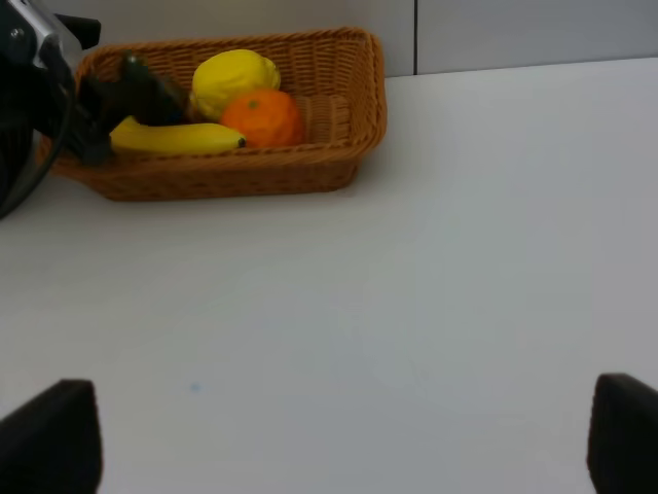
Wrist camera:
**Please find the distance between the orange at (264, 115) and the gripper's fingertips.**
17.3 in

